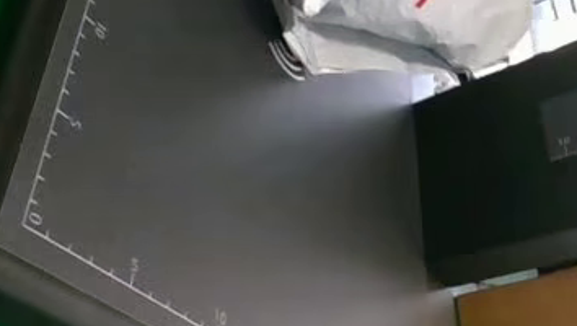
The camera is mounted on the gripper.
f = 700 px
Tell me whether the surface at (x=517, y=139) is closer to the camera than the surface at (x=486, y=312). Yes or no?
yes
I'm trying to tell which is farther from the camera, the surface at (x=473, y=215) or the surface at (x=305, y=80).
the surface at (x=473, y=215)
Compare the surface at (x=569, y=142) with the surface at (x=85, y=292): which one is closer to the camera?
the surface at (x=85, y=292)
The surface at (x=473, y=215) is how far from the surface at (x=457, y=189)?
about 0.024 metres
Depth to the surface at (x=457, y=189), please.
about 0.500 metres
